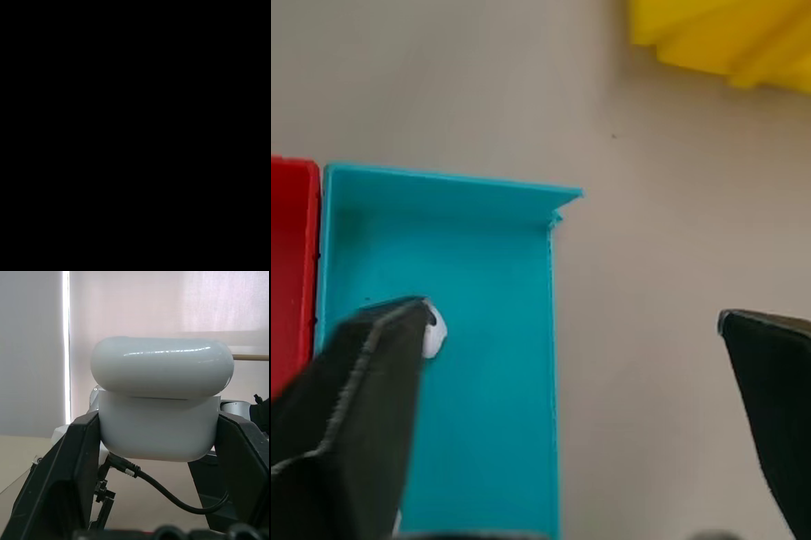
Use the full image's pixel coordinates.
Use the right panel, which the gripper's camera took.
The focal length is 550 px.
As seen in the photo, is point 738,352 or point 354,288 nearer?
point 738,352

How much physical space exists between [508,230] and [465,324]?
0.114 feet

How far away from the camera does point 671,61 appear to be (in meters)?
0.216

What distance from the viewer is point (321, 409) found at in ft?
0.203

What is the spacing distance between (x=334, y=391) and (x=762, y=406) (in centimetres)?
6.5

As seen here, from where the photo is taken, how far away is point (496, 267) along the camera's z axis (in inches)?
7.06

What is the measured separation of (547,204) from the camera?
0.174 m

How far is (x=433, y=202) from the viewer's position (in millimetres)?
166

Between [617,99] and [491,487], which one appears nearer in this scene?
[491,487]

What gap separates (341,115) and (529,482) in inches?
5.05

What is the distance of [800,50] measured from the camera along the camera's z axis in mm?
204

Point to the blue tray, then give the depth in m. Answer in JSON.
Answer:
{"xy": [485, 423], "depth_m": 0.166}

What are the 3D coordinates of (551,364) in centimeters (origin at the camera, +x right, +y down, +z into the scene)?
(0.3, 3.1, 17.8)

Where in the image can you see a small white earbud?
(431, 332)

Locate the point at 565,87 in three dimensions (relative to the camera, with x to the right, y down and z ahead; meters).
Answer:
(0.009, -0.068, 0.204)

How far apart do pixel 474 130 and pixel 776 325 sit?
0.130 meters

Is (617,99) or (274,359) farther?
(617,99)

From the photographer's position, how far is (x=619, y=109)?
0.211 m

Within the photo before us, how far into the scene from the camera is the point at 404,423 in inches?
3.16
